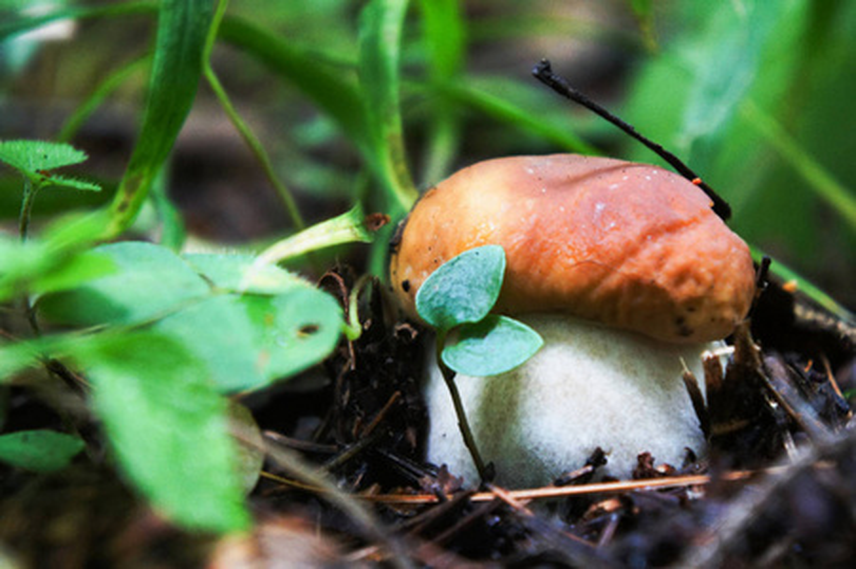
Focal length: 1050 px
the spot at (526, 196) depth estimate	167 mm.
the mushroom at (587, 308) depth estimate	164 mm.
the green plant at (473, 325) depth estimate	156 mm.
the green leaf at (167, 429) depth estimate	121 mm.
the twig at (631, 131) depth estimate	169 mm.
